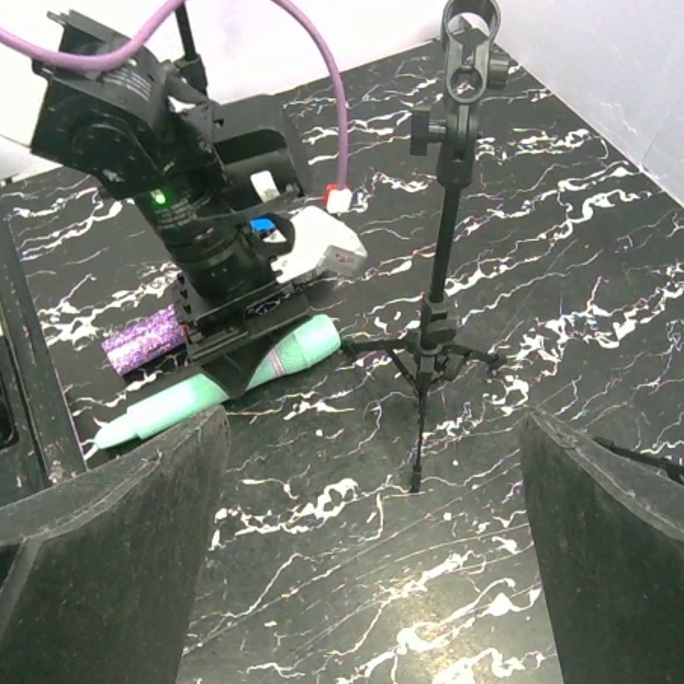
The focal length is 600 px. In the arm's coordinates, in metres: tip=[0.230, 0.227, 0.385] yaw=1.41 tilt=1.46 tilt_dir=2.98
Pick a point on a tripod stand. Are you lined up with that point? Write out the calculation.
Tripod stand: pixel (475, 68)
Going straight down, the gripper lands at: (370, 638)
Error right in the image ≈ 0.049 m
Error up in the image ≈ 0.209 m
Image right, in the arm's axes = (cos(yaw), sin(yaw)) = (cos(1.41), sin(1.41)) = (0.160, 0.987)
Image up, in the arm's axes = (-sin(yaw), cos(yaw)) = (-0.987, 0.160)
Move = error right × image right + error up × image up = 0.049 × (0.160, 0.987) + 0.209 × (-0.987, 0.160) = (-0.198, 0.082) m
Target = tip + move = (0.230, 0.227) + (-0.198, 0.082) = (0.032, 0.309) m
Length of the move = √((-0.198)² + 0.082²) = 0.214 m
Lined up (within 0.02 m)? 0.214 ≥ 0.02, so no
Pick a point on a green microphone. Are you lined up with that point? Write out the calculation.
Green microphone: pixel (310, 344)
Going straight down, the gripper lands at: (370, 638)
Error right in the image ≈ -0.057 m
Error up in the image ≈ 0.238 m
Image right, in the arm's axes = (cos(yaw), sin(yaw)) = (cos(1.41), sin(1.41)) = (0.160, 0.987)
Image up, in the arm's axes = (-sin(yaw), cos(yaw)) = (-0.987, 0.160)
Move = error right × image right + error up × image up = -0.057 × (0.160, 0.987) + 0.238 × (-0.987, 0.160) = (-0.244, -0.018) m
Target = tip + move = (0.230, 0.227) + (-0.244, -0.018) = (-0.014, 0.209) m
Length of the move = √((-0.244)² + (-0.018)²) = 0.245 m
Lined up (within 0.02 m)? 0.245 ≥ 0.02, so no
